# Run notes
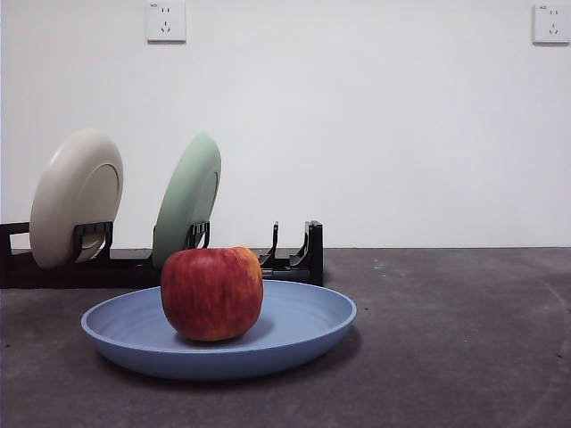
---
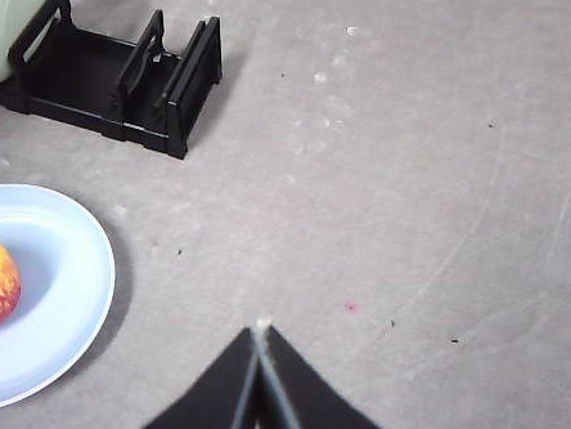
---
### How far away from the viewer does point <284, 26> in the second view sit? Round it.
Roughly 68 cm.

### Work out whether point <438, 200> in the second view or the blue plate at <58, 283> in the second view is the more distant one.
Point <438, 200> in the second view.

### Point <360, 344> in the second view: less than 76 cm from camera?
Yes.

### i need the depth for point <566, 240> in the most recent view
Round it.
Roughly 56 cm.

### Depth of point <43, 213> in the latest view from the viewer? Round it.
Roughly 52 cm.

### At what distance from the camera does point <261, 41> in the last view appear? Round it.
Roughly 67 cm.

